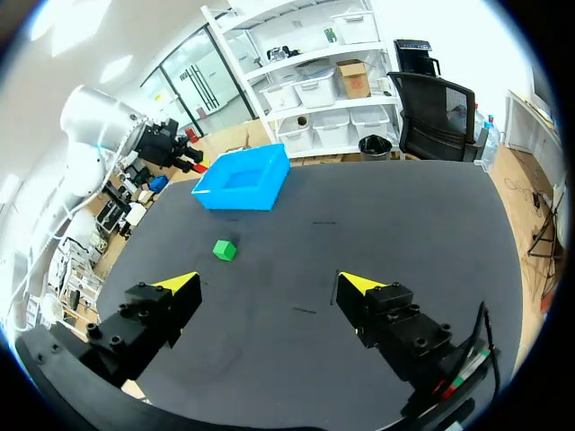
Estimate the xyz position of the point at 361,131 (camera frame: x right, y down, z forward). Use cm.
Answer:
(65.6, -60.1, 127.6)

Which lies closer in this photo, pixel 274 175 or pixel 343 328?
pixel 343 328

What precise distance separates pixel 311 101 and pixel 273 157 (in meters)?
1.037

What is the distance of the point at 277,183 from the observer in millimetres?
434

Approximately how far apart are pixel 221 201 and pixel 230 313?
26.9cm

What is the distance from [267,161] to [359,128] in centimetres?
111.3

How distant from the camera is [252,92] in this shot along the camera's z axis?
52.41 inches

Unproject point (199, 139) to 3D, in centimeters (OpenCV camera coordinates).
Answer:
(-174.3, -157.2, 382.9)

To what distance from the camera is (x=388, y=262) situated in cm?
24.1

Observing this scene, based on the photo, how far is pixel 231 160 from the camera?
555 mm

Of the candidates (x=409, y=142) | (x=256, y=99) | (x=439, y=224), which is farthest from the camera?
(x=256, y=99)

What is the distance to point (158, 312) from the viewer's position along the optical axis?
0.200 feet

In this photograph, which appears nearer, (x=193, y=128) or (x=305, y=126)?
(x=305, y=126)

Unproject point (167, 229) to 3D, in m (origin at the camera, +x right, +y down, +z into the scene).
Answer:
(-0.350, 0.065, 0.538)

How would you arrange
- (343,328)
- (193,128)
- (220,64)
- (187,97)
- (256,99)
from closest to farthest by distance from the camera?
(343,328)
(256,99)
(220,64)
(187,97)
(193,128)

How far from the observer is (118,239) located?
2.434m

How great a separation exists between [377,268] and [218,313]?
27.3cm

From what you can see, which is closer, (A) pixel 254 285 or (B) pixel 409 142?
(A) pixel 254 285

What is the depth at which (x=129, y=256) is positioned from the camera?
53.8 cm

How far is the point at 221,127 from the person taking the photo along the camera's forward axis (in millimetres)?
3728

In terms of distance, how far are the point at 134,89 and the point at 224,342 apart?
5.583 metres

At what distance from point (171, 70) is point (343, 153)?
159.02 inches

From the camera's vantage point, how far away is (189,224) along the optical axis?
0.507 m
